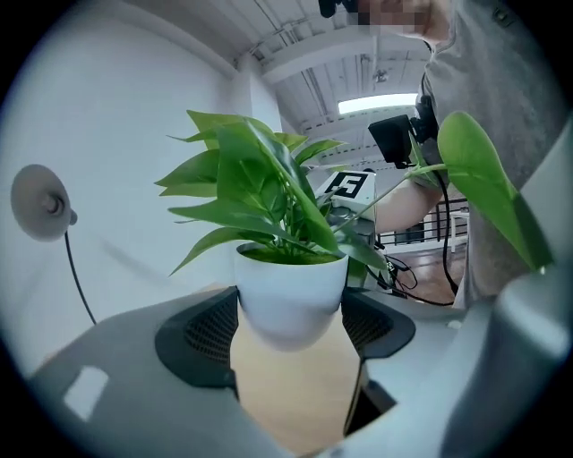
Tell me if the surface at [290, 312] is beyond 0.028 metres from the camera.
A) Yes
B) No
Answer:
A) Yes
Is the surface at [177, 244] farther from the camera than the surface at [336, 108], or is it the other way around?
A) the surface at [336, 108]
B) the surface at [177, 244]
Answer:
A) the surface at [336, 108]
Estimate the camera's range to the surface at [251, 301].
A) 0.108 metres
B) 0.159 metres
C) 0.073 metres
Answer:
C) 0.073 metres
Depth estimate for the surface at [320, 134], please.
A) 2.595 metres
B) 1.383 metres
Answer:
A) 2.595 metres
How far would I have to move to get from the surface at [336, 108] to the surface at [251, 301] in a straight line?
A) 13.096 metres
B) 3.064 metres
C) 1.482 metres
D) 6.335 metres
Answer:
B) 3.064 metres
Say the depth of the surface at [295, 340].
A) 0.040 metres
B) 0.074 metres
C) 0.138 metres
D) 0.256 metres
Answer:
B) 0.074 metres
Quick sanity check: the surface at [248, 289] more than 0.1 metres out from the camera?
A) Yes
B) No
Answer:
B) No
